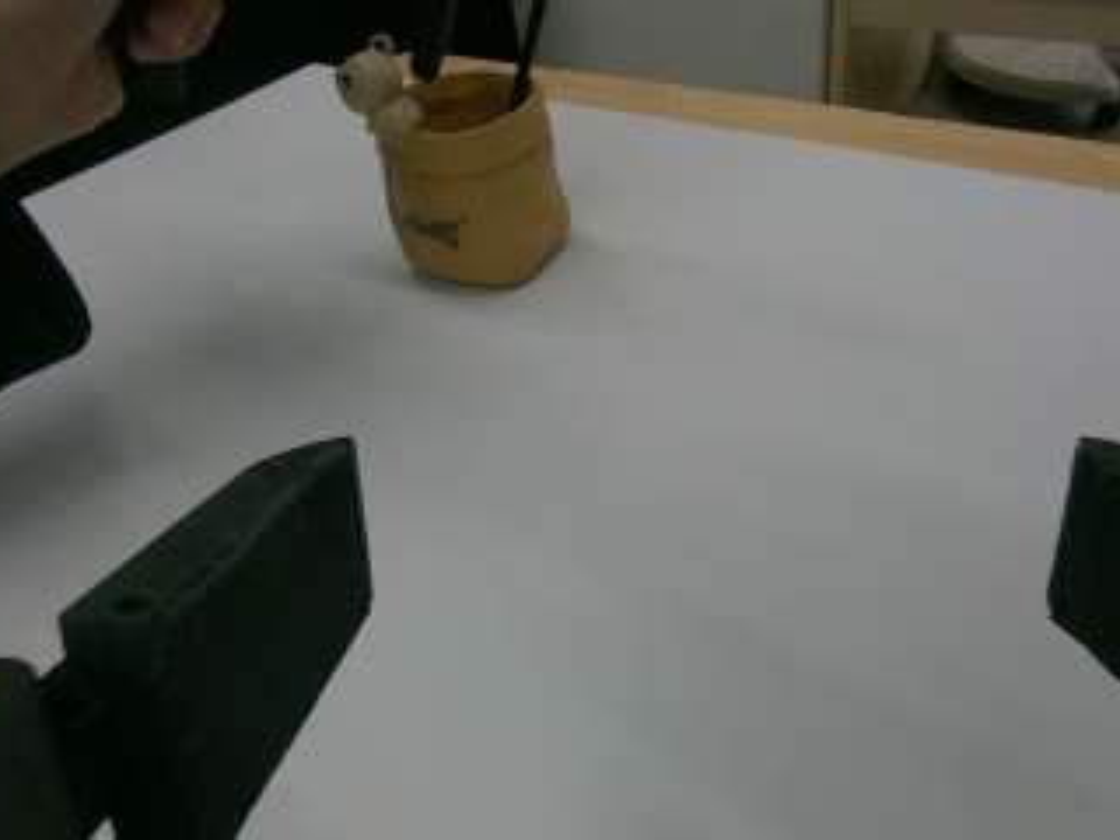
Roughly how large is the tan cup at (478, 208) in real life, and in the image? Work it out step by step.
Real size ≈ 10.0 cm
Edge pixels: (448, 74), (496, 286)
Apparent size = √((496 − 448)² + (286 − 74)²) = 217 px
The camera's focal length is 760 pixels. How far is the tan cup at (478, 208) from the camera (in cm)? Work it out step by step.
Distance from the camera = focal length × real size ÷ apparent size = 760 × 10.0 ÷ 217 = 35.0 cm
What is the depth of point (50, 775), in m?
0.052
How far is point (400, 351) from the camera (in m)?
0.332
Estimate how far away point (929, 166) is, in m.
0.395
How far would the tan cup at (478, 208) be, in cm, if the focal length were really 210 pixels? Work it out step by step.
Distance from the camera = focal length × real size ÷ apparent size = 210 × 10.0 ÷ 217 = 9.7 cm
